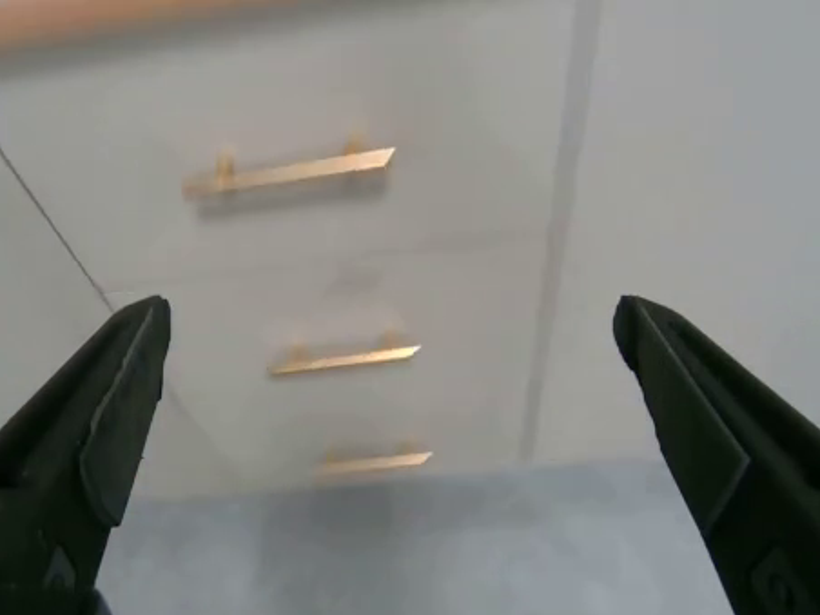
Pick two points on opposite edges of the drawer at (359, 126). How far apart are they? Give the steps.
Physical span: about 40.8 cm
Edges: (22, 176), (562, 97)
Apparent span = sqrt((562 - 22)^2 + (176 - 97)^2) = 546 px
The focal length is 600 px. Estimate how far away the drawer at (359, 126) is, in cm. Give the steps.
Distance = focal length * physical span / apparent span = 600 * 40.8 / 546 = 44.8 cm
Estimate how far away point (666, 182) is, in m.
0.50
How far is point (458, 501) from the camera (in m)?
0.99
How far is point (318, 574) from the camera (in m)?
0.95
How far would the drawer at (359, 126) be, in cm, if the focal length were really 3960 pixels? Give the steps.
Distance = focal length * physical span / apparent span = 3960 * 40.8 / 546 = 295.9 cm
